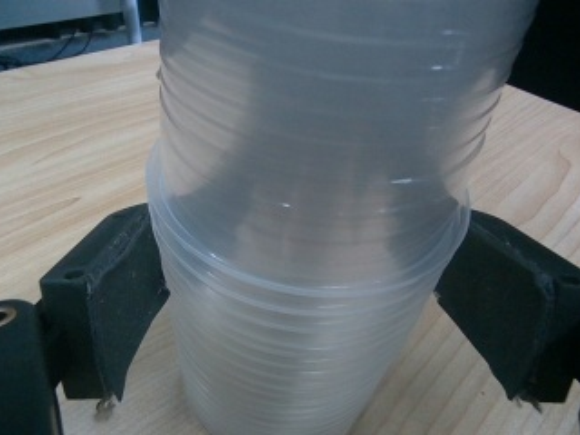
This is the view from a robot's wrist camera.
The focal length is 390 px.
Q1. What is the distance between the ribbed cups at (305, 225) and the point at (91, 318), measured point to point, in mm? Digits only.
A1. 40

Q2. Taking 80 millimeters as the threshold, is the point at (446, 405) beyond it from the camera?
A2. yes

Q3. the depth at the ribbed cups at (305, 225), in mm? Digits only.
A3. 63

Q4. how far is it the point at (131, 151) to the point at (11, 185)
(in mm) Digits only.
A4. 71

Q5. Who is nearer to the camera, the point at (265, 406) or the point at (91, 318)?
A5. point at (91, 318)

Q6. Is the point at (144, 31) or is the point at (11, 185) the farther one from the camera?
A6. point at (144, 31)

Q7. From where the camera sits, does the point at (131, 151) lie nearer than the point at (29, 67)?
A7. yes

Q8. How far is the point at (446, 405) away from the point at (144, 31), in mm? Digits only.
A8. 2269

